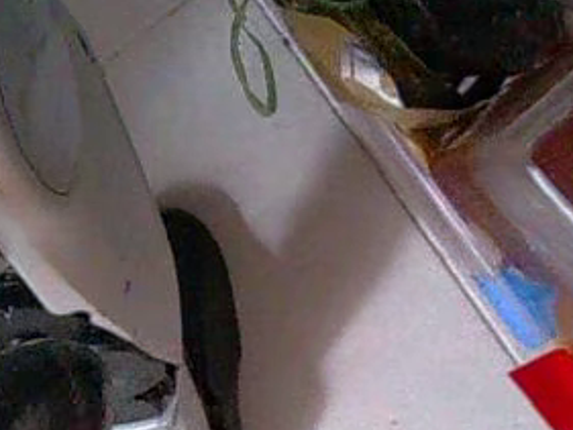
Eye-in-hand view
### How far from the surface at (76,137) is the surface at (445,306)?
37.1 cm

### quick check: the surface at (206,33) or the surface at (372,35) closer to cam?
the surface at (372,35)

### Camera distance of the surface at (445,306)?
55.9 cm

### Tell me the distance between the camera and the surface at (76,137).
24.0 cm

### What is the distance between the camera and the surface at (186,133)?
56.3 cm

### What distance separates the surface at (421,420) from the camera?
55.6 cm

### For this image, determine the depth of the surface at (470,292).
55.3 cm

